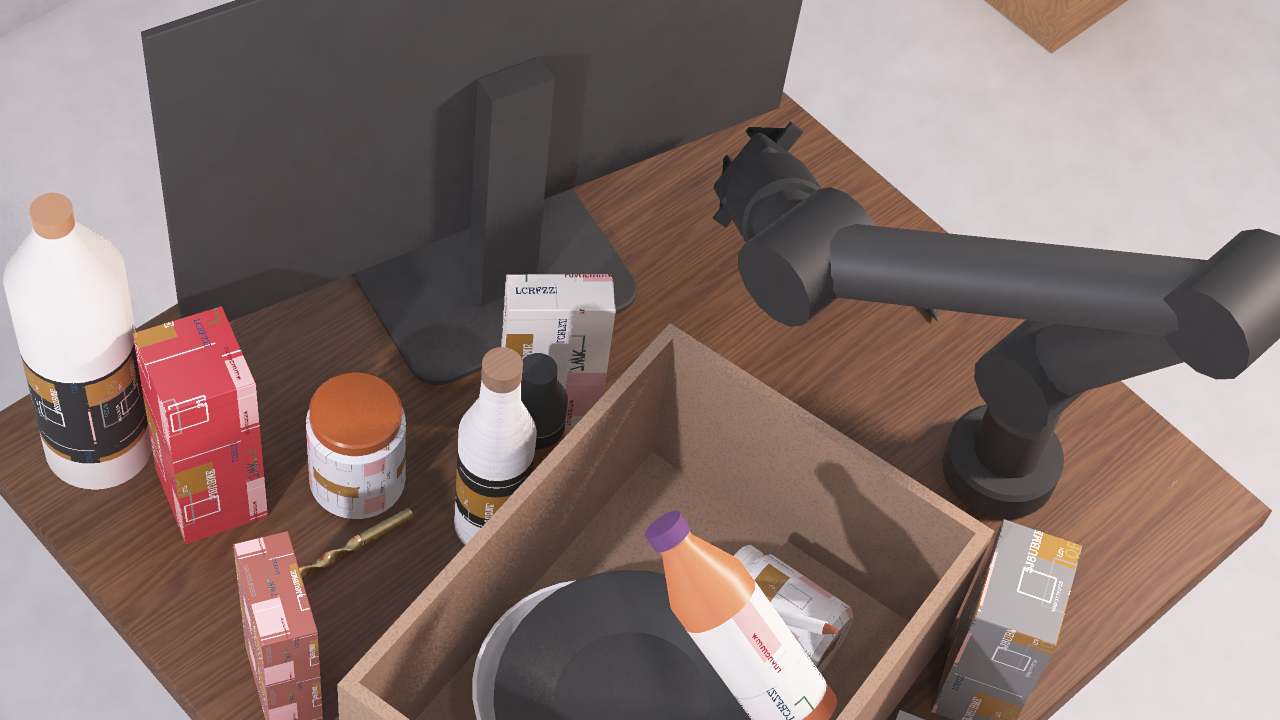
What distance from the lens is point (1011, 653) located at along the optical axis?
1.63 m

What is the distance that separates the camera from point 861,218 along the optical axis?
1.65m

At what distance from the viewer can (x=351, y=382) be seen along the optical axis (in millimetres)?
1737

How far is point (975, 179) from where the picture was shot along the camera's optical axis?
3.23 m

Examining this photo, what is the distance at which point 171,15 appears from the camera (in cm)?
326.4

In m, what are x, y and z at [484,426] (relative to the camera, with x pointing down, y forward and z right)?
(0.050, 1.655, -0.117)

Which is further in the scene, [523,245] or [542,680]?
[523,245]

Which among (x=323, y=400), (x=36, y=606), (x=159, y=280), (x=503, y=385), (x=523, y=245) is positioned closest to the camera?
(x=503, y=385)

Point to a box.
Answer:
[564, 330]

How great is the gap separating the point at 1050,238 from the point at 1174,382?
28.5cm

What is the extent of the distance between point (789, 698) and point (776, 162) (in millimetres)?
438

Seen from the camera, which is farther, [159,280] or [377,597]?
[159,280]

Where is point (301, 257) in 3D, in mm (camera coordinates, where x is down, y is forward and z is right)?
(-83, 1767, -272)

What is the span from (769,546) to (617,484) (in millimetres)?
136

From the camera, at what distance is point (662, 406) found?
1795 mm

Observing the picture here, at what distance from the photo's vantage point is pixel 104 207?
3051 millimetres

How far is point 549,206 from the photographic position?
1.99 meters

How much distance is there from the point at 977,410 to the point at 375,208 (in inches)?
21.13
